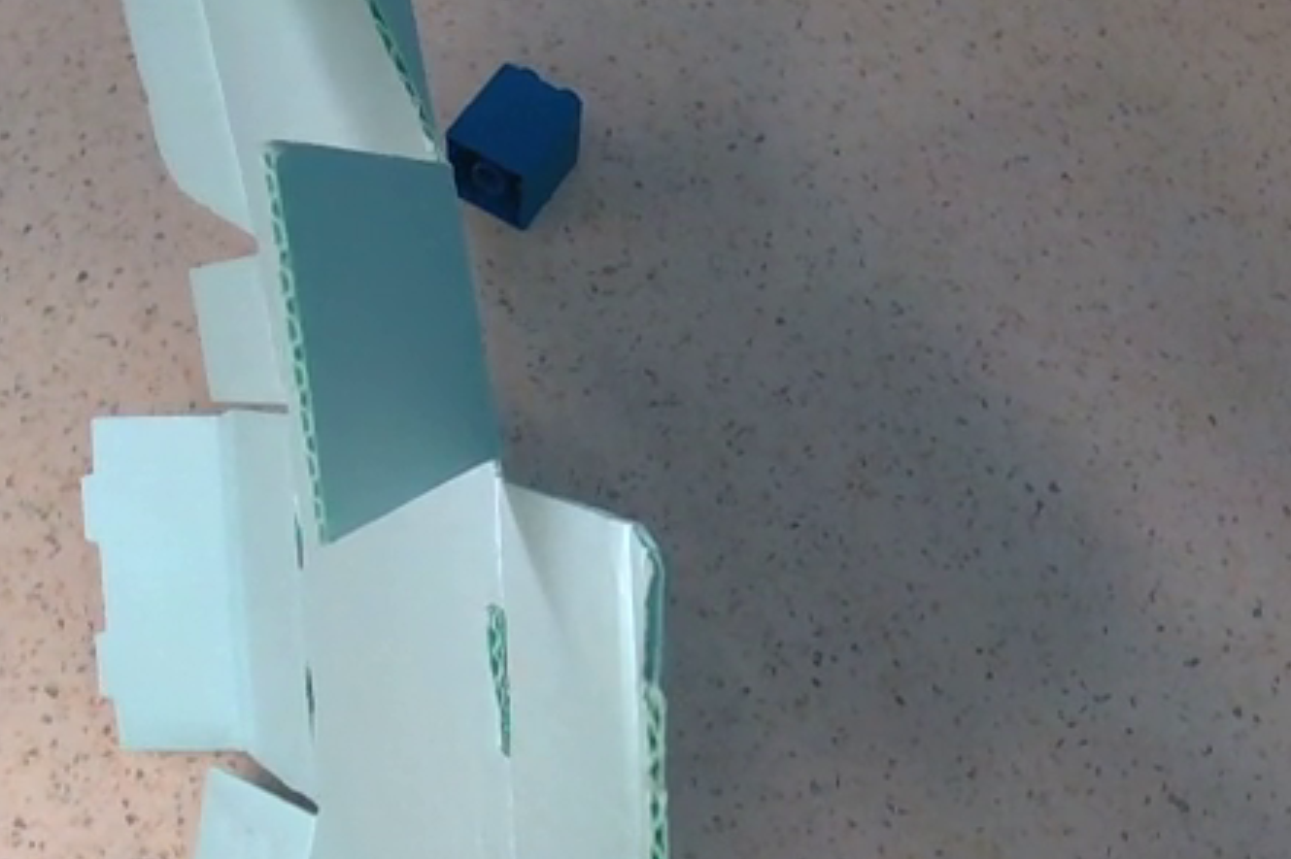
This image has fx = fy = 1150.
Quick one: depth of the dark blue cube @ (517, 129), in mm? ~386 mm
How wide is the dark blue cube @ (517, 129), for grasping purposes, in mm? ~41 mm
